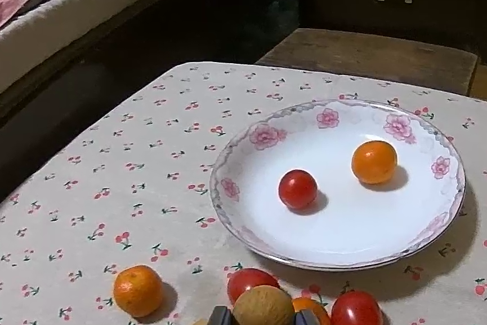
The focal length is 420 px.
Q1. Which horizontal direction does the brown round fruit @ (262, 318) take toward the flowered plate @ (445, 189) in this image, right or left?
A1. right

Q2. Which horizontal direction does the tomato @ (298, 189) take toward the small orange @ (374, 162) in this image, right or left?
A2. right

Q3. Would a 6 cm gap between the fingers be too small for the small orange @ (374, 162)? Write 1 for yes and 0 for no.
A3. 0

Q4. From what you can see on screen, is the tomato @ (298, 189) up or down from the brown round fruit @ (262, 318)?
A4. up

